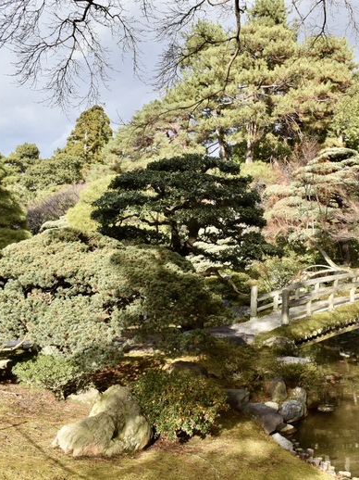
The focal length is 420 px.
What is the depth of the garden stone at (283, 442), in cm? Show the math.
Endpoints: (271, 435), (294, 450)
Real size ≈ 46.3 cm
Apparent size = √((294 − 271)² + (450 − 435)²) = 27 px
Distance from the camera = focal length × real size ÷ apparent size = 420 × 46.3 ÷ 27 = 720.2 cm
